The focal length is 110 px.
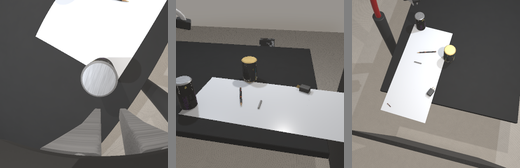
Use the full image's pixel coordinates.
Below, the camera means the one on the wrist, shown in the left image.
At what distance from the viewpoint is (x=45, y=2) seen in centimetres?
28.1

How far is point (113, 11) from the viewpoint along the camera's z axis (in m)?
0.254

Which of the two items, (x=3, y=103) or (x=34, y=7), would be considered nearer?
(x=34, y=7)

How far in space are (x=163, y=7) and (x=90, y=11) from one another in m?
0.218

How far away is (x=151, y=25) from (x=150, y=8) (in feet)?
0.177

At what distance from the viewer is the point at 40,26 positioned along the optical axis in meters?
0.305

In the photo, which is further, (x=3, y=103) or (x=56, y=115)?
(x=3, y=103)

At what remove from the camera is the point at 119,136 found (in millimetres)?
1368

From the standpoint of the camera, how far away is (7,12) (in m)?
0.314

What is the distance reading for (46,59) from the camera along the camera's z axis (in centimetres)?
33.1

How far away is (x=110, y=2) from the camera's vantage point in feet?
0.813

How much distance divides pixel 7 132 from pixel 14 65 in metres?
0.401

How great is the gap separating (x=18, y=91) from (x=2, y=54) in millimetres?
165

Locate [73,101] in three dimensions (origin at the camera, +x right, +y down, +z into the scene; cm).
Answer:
(-3.4, 5.6, 35.2)

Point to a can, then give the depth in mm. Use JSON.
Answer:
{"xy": [99, 77], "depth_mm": 189}

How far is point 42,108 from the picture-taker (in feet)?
1.265

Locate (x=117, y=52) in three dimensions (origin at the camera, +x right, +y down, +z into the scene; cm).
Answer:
(8.8, -8.5, 28.4)
